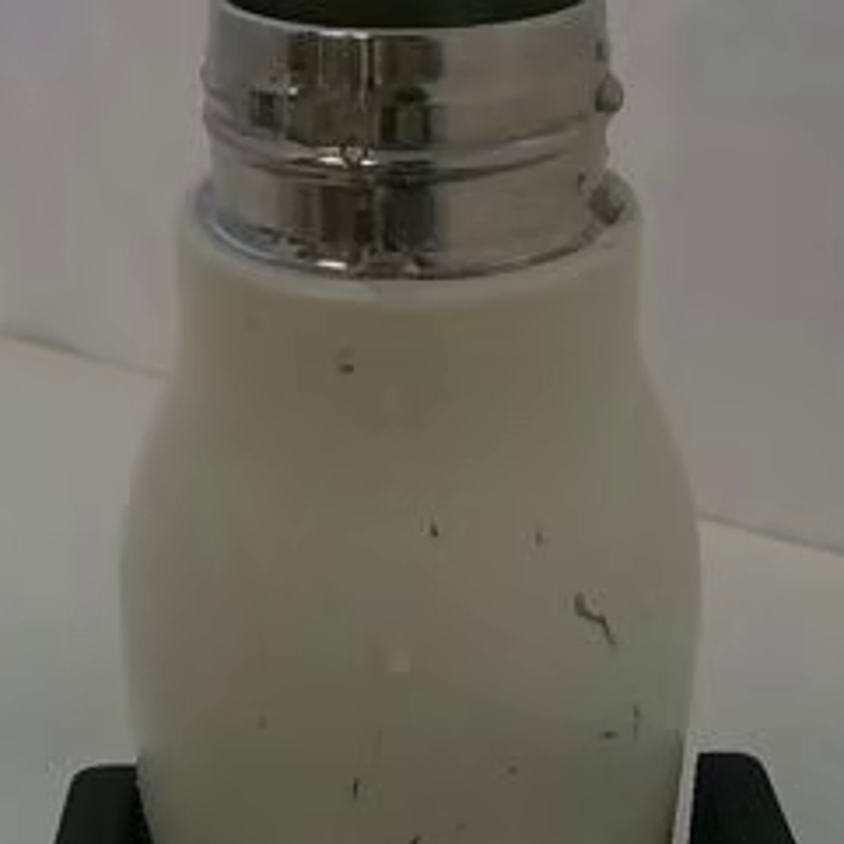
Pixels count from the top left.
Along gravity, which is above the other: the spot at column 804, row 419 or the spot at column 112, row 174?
The spot at column 112, row 174
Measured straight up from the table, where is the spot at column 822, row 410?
Approx. 5.1 cm
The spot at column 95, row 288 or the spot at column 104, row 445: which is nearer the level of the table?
The spot at column 104, row 445
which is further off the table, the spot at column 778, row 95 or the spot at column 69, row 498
The spot at column 778, row 95
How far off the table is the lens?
Approx. 25.8 cm
